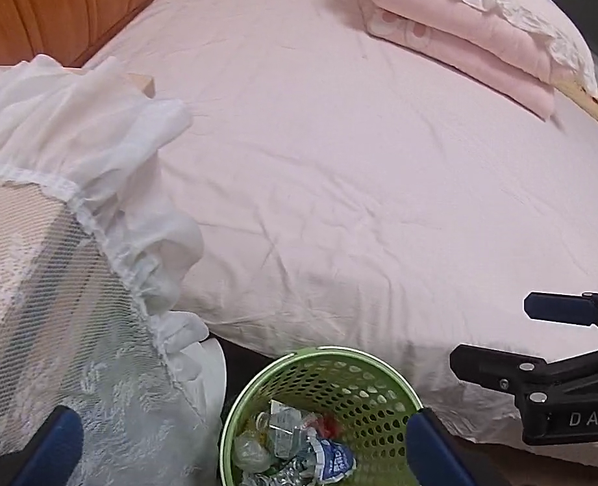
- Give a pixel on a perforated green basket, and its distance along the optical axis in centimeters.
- (371, 397), 52.8 cm
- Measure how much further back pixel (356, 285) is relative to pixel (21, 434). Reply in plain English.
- Estimated 40.8 cm.
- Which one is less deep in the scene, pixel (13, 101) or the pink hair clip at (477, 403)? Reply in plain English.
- The camera can't see the pink hair clip from here.
